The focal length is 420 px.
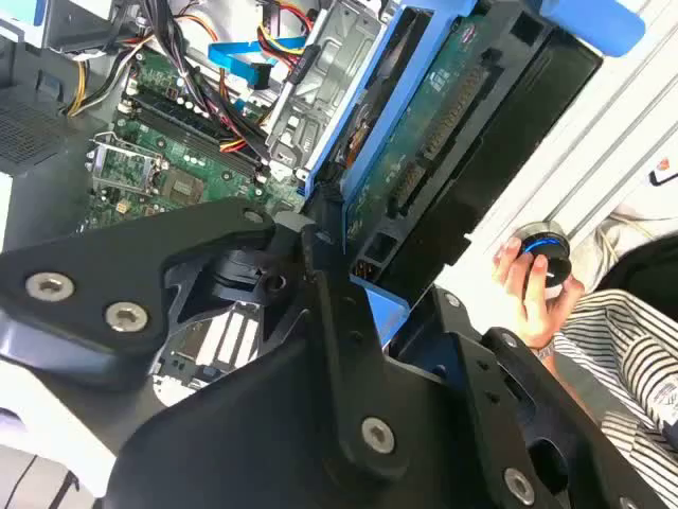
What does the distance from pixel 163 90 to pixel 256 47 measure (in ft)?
0.53

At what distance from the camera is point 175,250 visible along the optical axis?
84 millimetres

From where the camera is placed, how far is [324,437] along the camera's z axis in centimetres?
6.2

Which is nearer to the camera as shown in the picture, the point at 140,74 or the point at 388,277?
the point at 388,277

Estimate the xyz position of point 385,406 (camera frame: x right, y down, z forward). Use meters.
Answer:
(0.008, 0.025, 0.068)

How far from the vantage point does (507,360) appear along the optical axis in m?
0.11

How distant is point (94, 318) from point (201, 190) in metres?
0.43

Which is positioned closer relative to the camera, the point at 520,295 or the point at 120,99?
the point at 120,99

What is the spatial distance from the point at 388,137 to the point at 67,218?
1.464 feet

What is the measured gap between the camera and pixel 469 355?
0.09 metres

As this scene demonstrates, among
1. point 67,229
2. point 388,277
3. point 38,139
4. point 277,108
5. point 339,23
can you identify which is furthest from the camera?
point 67,229

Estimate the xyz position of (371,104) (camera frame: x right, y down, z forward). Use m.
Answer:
(0.013, -0.057, 0.161)

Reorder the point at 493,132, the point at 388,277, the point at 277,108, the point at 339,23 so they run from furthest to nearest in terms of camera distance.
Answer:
the point at 277,108 → the point at 339,23 → the point at 388,277 → the point at 493,132

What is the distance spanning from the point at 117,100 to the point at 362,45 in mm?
292

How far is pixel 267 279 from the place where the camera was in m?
0.11

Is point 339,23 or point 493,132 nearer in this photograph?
point 493,132

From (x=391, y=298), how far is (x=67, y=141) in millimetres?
396

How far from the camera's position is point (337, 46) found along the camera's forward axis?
27.1 cm

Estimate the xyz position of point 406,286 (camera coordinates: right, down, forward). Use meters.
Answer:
(0.020, 0.010, 0.122)

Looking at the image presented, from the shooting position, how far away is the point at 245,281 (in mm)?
107

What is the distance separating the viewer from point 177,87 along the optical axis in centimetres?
41.2

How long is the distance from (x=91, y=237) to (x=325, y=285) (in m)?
0.05

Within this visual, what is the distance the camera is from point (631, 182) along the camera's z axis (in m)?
0.47
